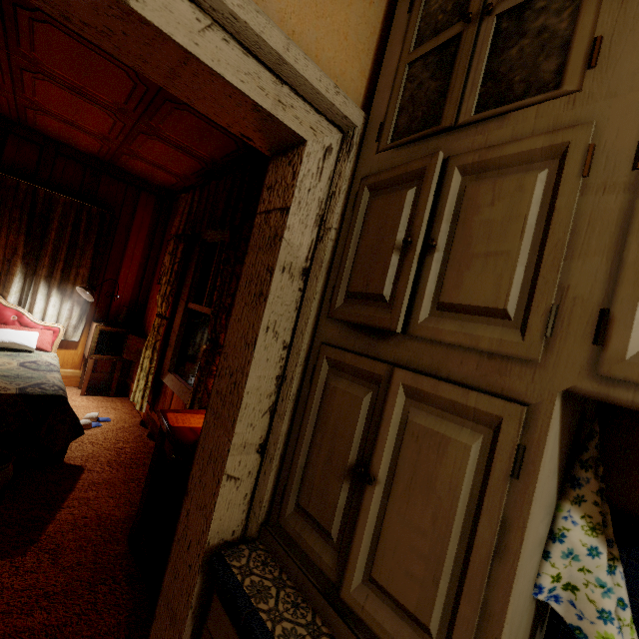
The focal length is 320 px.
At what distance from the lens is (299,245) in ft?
3.49

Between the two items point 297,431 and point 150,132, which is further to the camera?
point 150,132

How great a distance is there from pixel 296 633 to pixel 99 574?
1.55 meters

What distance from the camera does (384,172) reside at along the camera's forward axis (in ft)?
3.18

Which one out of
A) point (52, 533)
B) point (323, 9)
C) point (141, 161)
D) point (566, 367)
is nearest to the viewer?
point (566, 367)

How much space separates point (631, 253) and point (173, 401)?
134 inches

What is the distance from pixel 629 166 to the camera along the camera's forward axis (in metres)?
0.57

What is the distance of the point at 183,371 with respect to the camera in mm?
3229

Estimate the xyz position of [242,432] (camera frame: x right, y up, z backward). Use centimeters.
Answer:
(-25, -36, -102)

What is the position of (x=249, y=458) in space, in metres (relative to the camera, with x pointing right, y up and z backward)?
(-0.23, -0.46, -1.06)

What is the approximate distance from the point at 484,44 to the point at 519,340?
77 cm

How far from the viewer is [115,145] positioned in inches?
136

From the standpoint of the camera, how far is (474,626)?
593 mm

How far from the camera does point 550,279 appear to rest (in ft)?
2.02

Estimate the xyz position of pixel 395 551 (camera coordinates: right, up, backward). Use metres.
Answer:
(0.17, -0.52, -0.72)

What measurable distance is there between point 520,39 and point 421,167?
346 millimetres

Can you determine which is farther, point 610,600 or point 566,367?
point 610,600

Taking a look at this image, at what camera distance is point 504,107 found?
749mm

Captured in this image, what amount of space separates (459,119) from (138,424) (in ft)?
13.2

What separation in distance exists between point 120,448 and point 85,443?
0.30m

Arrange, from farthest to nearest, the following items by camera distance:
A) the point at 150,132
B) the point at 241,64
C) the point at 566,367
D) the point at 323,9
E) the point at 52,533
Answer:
the point at 150,132 → the point at 52,533 → the point at 323,9 → the point at 241,64 → the point at 566,367

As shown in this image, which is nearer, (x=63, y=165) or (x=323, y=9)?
(x=323, y=9)

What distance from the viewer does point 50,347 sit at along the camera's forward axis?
12.0 feet
